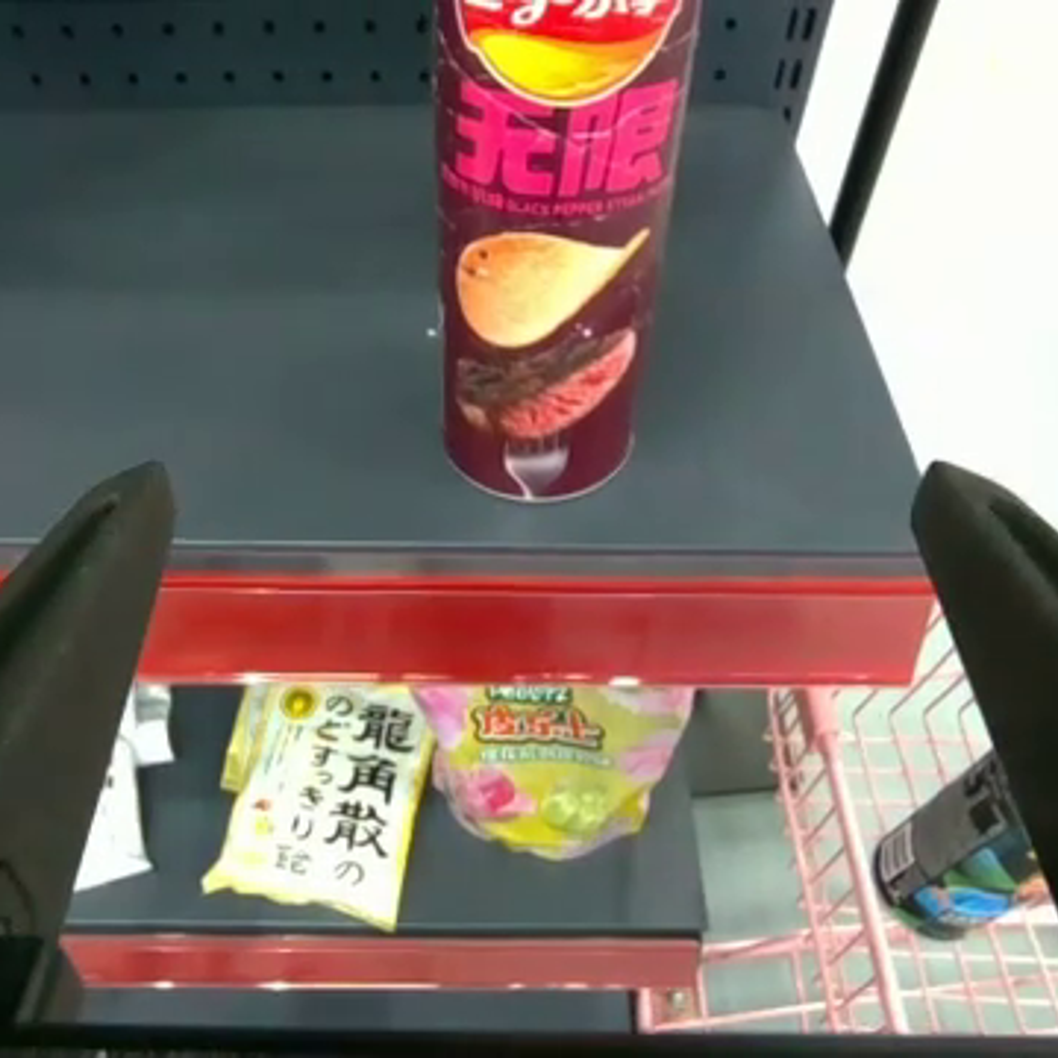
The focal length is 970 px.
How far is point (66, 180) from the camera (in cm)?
45.9
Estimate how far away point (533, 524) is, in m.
0.306
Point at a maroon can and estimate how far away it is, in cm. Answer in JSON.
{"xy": [562, 72], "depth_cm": 20.3}
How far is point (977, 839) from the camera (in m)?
0.477
